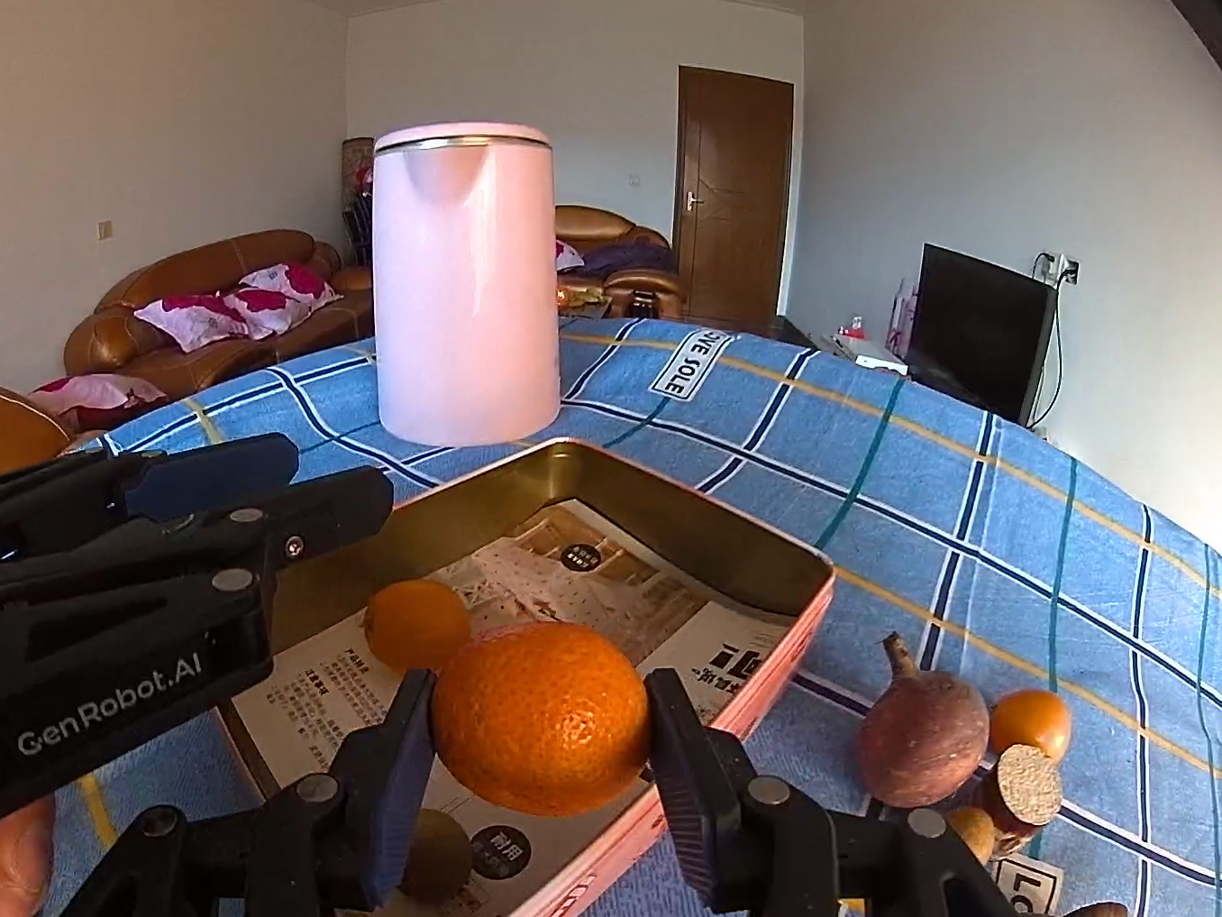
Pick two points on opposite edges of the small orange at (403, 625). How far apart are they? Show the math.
Real span: about 3.7 cm
Endpoints: (362, 625), (469, 625)
Apparent span = 469 - 362 = 107 px
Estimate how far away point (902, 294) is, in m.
1.79
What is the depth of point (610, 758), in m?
0.09
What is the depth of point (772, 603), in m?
0.22
